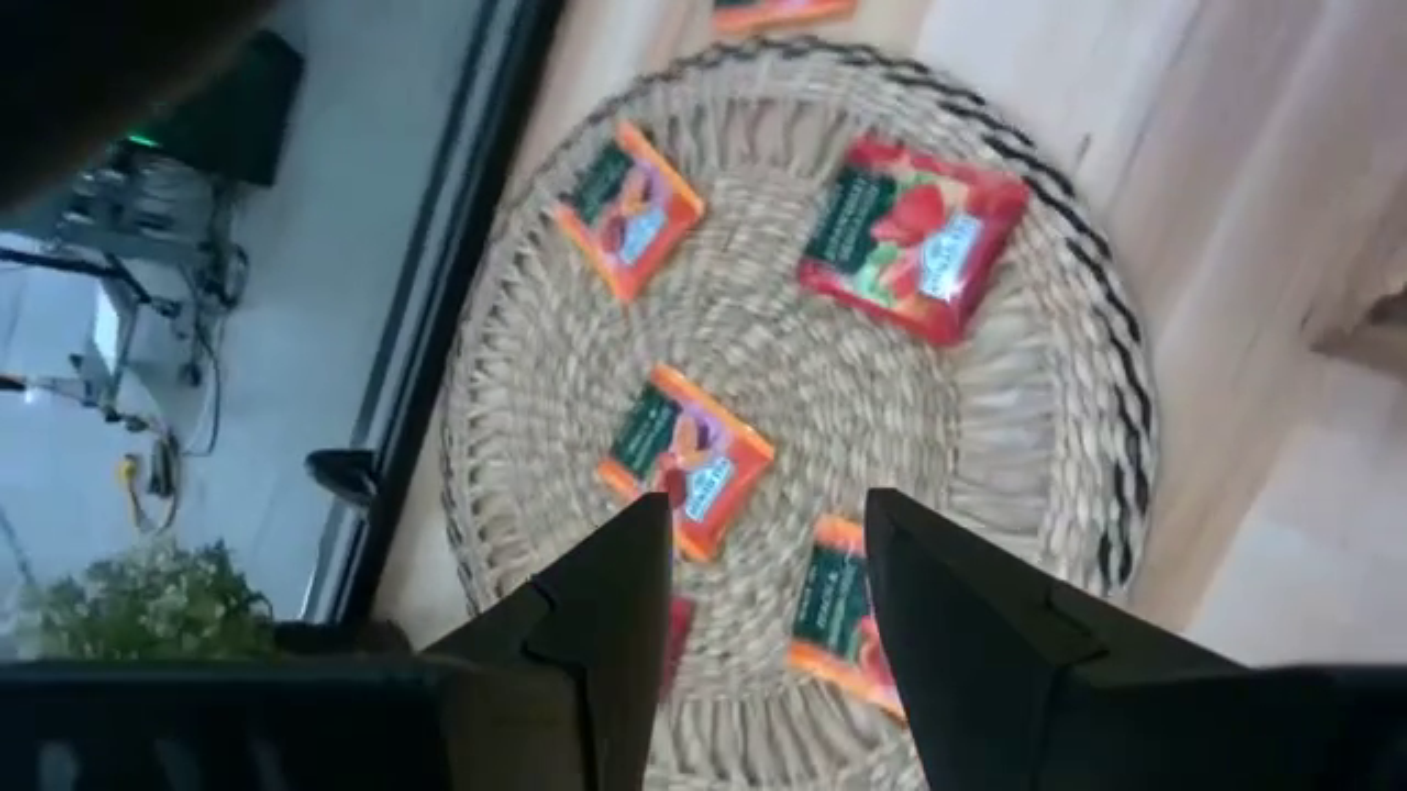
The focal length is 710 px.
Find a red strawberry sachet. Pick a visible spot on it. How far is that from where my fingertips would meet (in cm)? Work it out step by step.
Where the fingertips would meet: pixel (773, 526), depth ≈ 11.0 cm
Red strawberry sachet: pixel (920, 216), depth ≈ 27.5 cm
Forward = object depth − fingertip depth = 27.5 − 11.0 = 16.5 cm
Right of the fingertips ≈ 7.2 cm
Down from the fingertips ≈ -9.1 cm
Distance = √(forward² + right² + down²) = √(16.5² + 7.2² + (-9.1)²) = 20.2 cm
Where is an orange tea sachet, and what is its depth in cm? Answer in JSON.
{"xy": [691, 453], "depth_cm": 32.7}
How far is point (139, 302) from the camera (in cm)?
286.6
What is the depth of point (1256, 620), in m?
0.219
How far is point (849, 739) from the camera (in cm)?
28.3
